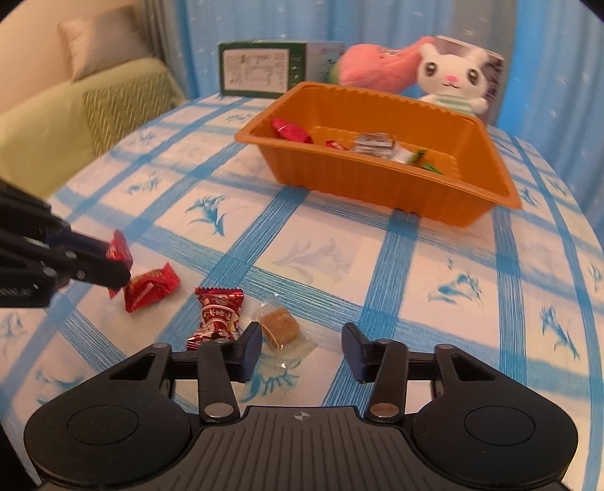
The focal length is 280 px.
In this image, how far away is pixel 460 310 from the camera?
0.626ft

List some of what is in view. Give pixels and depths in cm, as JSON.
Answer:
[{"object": "dark red candy", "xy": [217, 317], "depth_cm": 16.8}, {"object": "green cushion", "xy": [113, 101], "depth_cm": 80.5}]

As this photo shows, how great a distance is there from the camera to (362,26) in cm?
58.9

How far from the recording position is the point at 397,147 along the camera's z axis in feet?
0.988

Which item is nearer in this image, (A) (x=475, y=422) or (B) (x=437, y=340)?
(A) (x=475, y=422)

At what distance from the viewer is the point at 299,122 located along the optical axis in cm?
34.8

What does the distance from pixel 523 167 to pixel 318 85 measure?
1.282 ft

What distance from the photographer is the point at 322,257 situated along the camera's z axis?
225mm

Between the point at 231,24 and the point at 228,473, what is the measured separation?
1.288 metres

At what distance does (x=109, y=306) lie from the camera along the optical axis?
18.5 centimetres

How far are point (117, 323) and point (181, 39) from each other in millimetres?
1421

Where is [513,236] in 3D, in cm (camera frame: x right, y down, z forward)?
(23.6, -2.8, 24.9)

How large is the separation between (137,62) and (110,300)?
1375 mm

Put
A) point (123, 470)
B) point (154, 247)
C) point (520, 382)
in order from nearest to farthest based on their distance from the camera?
point (123, 470)
point (520, 382)
point (154, 247)

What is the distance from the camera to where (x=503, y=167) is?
0.737 feet

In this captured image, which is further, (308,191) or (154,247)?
(308,191)

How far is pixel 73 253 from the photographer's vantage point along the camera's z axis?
115 mm

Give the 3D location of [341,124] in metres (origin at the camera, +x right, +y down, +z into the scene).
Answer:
(0.058, -0.201, 0.375)
